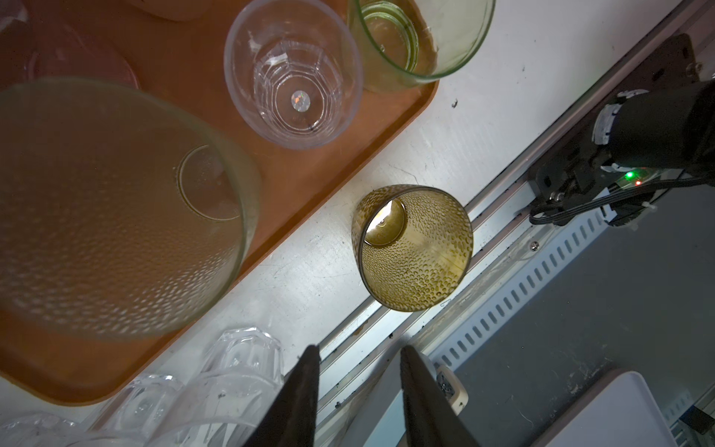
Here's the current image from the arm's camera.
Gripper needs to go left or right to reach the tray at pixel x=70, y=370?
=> left
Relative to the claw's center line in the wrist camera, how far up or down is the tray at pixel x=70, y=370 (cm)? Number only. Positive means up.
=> -9.4
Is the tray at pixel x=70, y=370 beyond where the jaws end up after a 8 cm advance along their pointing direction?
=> Nope.
